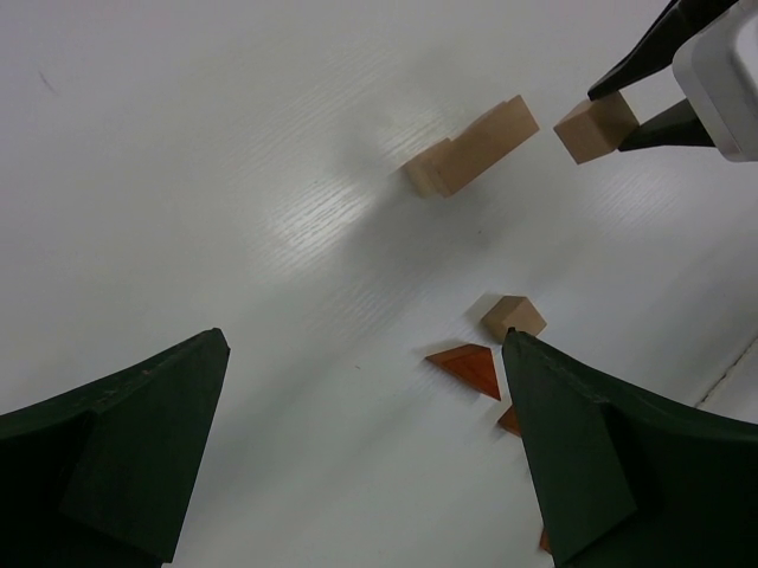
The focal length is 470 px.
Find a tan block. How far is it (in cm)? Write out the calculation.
Position in the image: (593, 130)
Edges: (581, 103), (613, 151)
Size in the image = sqrt((613 - 581)**2 + (151 - 103)**2) = 58 px
Actual size ~ 3.5 cm
Distance = focal length * actual size / size in the image = 470 * 3.5 / 58 = 28.4 cm
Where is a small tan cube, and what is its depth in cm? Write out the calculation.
Position in the image: (516, 312)
Edges: (494, 336), (533, 305)
Size in the image = sqrt((533 - 494)**2 + (336 - 305)**2) = 50 px
Actual size ~ 3.8 cm
Distance = focal length * actual size / size in the image = 470 * 3.8 / 50 = 35.7 cm
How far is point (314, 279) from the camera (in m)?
0.331
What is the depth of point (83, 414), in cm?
8.3
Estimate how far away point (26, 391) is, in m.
0.276
